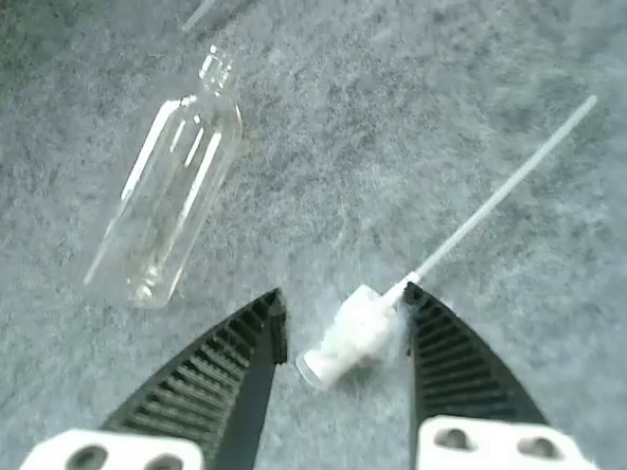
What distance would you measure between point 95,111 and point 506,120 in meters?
0.193

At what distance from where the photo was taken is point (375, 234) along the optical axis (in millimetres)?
198

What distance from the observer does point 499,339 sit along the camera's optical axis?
184mm

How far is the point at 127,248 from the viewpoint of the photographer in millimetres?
230

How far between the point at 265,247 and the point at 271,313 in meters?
0.091

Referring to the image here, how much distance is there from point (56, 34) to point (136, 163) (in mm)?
88

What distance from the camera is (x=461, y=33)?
19.2 cm

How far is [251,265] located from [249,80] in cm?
8.4

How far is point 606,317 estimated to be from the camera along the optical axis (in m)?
0.175

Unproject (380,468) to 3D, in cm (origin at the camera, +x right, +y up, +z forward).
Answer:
(2.7, -9.4, 19.4)

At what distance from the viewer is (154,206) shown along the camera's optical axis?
8.94 inches

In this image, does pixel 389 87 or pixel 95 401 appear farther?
pixel 95 401

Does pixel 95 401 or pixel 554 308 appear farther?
pixel 95 401

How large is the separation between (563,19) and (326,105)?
0.095 meters

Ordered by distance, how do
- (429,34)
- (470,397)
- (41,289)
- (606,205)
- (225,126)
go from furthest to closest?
(41,289)
(225,126)
(429,34)
(606,205)
(470,397)

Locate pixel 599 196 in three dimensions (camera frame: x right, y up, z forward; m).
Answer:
(0.104, 0.014, 0.176)

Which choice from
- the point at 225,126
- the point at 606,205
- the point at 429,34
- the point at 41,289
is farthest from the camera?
the point at 41,289

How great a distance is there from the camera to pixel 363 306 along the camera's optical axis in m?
0.191

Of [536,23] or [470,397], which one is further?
[536,23]

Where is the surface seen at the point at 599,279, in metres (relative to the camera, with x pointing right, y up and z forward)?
(0.104, -0.016, 0.176)

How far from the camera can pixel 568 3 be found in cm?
18.2

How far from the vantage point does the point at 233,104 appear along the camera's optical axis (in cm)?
21.9

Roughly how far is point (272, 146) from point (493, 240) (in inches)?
3.95
